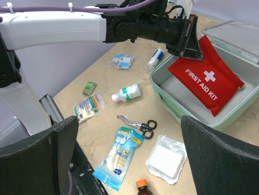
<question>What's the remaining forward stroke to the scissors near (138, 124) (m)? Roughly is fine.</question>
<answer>0.21 m</answer>
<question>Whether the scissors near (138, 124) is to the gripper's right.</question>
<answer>Yes</answer>
